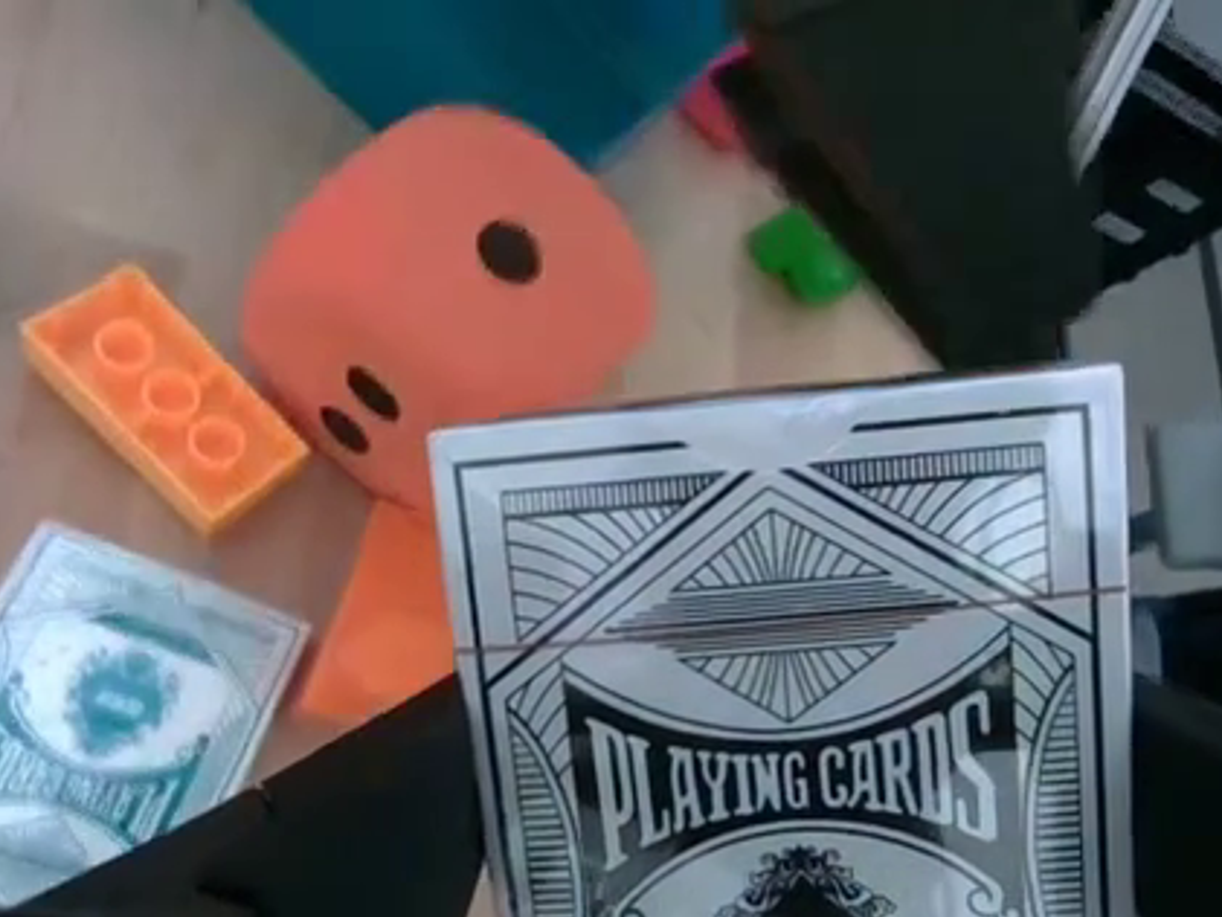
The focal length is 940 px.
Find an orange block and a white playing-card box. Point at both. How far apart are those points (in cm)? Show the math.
Orange block: pixel (163, 393), depth ≈ 23.7 cm
White playing-card box: pixel (790, 697), depth ≈ 8.8 cm
Gap in the image plane ≈ 15.2 cm
Depth gap = 23.7 − 8.8 = 14.9 cm
Straight-line distance = √(gap in the image plane² + depth gap²) = √(15.2² + 14.9²) = 21.3 cm
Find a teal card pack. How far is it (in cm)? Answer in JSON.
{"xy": [62, 724], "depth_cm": 20.8}
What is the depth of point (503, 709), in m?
0.090
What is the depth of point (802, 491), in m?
0.086
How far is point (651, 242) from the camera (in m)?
0.358
